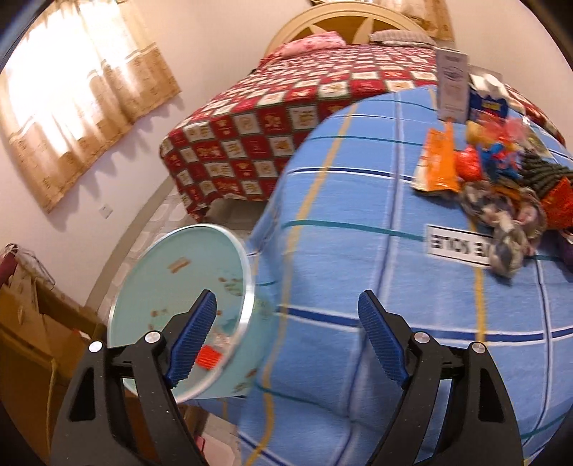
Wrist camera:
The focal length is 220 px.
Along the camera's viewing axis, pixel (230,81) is 87.4 in out.
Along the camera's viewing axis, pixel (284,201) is 8.9 in out.
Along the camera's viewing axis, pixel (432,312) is 4.4 in out.
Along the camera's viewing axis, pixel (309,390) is 5.0 in out.
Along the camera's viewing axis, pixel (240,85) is 39.8 in out.
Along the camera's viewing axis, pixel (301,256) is 6.7 in out.
